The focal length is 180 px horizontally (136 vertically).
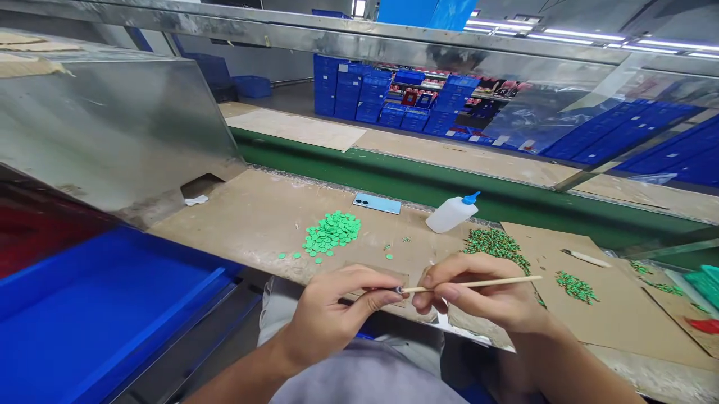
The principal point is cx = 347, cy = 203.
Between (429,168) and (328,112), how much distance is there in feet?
9.834

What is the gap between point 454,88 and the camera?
2.375 metres

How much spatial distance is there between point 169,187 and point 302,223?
0.379 m

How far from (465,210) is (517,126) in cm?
30.7

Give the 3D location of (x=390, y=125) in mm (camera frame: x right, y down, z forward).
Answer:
(769, -1867, 3172)

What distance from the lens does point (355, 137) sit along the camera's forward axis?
1058 millimetres

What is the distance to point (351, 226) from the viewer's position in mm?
524

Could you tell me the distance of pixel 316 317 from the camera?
0.150 m

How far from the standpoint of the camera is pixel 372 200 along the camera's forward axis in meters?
0.621

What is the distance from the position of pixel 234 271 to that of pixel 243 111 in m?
1.354

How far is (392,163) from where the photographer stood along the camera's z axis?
2.764 feet

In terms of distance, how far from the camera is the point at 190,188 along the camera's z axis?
0.605 meters

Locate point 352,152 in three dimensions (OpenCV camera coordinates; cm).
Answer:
(2.3, -35.0, 90.4)

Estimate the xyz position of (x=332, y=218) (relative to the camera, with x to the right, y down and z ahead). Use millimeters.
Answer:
(-48, 60, 543)

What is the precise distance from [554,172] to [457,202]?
1.058 m

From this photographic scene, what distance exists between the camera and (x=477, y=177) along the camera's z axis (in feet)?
2.759

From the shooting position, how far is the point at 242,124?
1002mm
